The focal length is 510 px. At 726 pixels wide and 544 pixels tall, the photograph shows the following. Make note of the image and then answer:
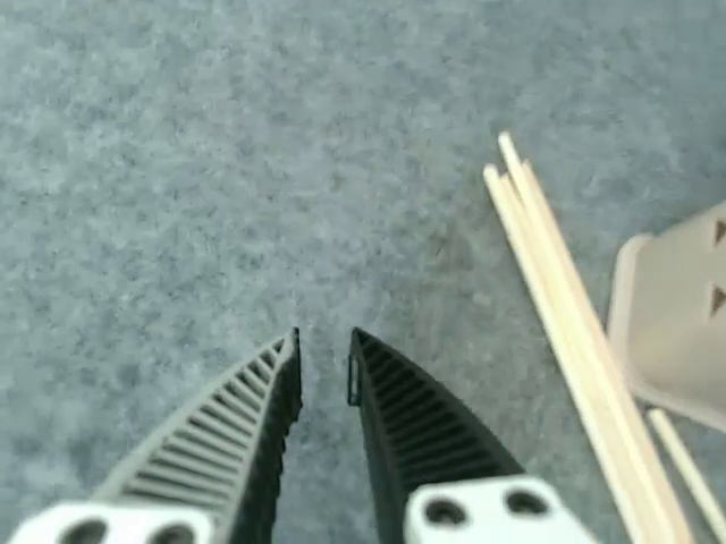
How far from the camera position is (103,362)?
14.5 cm

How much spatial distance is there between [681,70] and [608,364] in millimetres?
160

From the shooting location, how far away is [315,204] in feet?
0.580

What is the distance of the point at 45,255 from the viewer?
15.1 centimetres

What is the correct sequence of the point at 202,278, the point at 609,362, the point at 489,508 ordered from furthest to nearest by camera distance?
the point at 609,362 > the point at 202,278 > the point at 489,508

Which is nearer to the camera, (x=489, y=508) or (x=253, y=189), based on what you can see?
(x=489, y=508)

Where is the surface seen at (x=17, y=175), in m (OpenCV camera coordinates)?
(-0.105, -0.030, 0.157)

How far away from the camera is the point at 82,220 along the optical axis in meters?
0.156

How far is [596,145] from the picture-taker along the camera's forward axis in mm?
217

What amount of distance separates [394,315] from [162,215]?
3.18 inches

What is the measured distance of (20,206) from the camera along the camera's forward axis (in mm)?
154

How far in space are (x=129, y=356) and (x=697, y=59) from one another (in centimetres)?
28.7

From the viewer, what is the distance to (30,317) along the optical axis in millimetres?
144

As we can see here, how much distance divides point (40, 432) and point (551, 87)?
22.5 centimetres

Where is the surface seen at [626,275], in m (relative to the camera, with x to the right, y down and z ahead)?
(0.100, 0.000, 0.195)

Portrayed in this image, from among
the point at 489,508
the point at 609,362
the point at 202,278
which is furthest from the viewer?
the point at 609,362

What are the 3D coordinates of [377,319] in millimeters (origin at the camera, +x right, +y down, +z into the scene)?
(5, 15, 168)

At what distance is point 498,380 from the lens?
0.171 meters

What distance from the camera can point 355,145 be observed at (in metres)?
0.189

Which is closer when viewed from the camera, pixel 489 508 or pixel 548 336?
pixel 489 508

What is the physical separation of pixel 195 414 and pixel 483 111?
6.58 inches

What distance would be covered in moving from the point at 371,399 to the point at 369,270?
0.244 ft

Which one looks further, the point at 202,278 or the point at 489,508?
the point at 202,278
